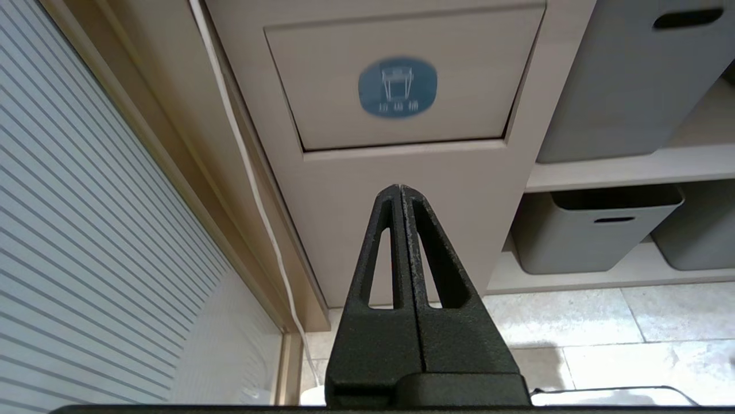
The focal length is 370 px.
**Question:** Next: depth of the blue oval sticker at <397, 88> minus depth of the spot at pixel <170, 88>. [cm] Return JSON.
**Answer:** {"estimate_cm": 8.1}

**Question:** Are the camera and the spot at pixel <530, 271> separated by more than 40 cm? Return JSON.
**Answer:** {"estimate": true}

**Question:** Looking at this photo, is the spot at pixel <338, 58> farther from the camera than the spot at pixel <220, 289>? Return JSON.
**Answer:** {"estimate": false}

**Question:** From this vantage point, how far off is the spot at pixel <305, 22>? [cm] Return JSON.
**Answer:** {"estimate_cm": 39.8}

